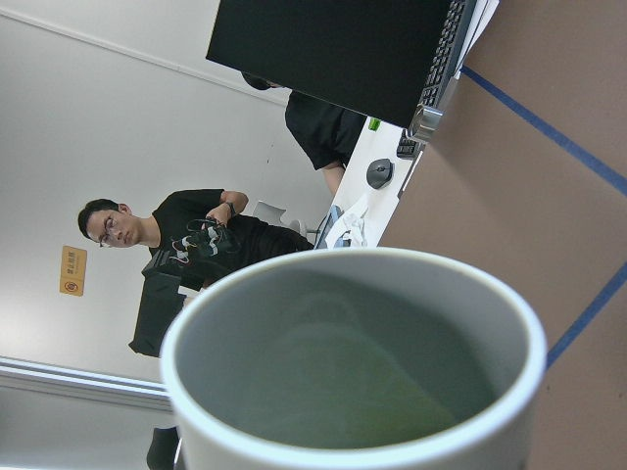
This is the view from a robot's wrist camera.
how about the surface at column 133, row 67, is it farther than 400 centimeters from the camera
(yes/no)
no
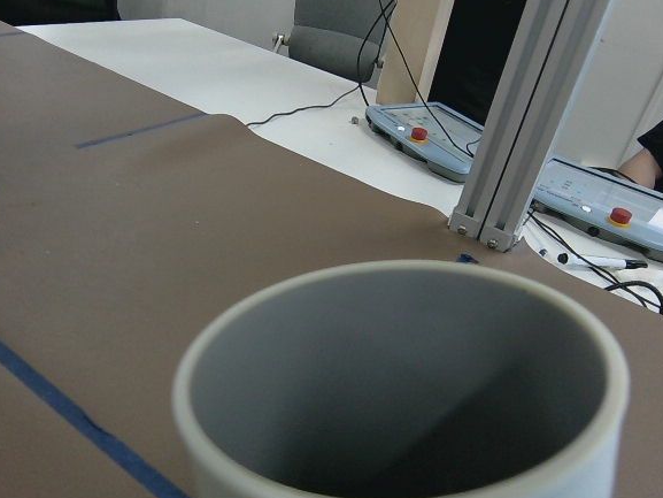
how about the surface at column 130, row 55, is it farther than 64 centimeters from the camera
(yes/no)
yes
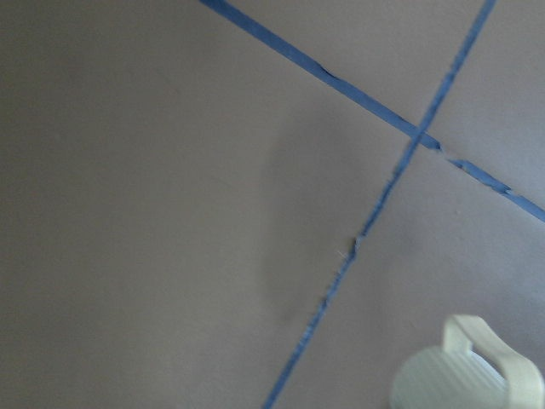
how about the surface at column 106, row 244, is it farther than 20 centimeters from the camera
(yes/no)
yes
